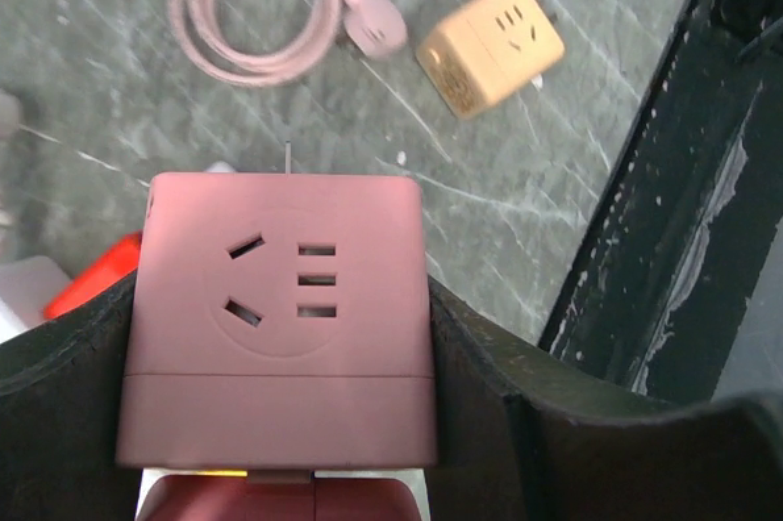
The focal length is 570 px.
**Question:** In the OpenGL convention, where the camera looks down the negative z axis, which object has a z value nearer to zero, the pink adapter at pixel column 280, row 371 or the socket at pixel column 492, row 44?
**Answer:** the pink adapter

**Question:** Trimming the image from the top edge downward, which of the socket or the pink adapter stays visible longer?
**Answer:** the pink adapter

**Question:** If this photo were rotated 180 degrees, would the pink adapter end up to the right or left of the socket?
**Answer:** right

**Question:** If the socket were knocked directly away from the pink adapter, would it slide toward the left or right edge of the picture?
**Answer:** right

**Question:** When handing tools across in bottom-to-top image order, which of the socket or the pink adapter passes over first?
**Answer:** the pink adapter

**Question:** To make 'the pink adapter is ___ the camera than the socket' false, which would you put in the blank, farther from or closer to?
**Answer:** farther from

